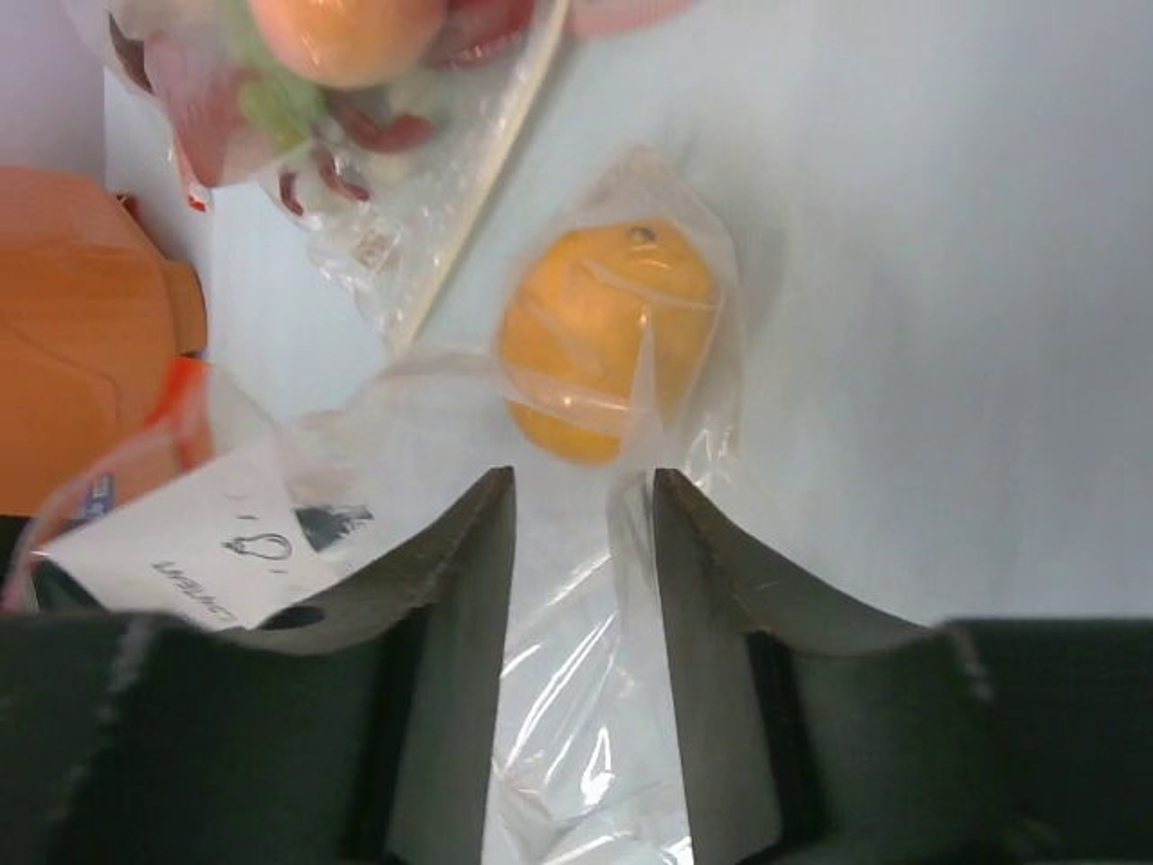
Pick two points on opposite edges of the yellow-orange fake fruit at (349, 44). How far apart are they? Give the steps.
True size: about 6.4 cm
Edge pixels: (267, 44), (427, 44)
Size in the image = 427 - 267 = 160 px
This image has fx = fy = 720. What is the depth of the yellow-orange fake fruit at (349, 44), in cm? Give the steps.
Distance from the camera = focal length * true size / size in the image = 720 * 6.4 / 160 = 28.8 cm
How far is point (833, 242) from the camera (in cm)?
24.1
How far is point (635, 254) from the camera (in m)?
0.22
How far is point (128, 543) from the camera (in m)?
0.21
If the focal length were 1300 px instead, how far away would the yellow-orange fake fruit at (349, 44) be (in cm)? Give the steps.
Distance from the camera = focal length * true size / size in the image = 1300 * 6.4 / 160 = 52.0 cm
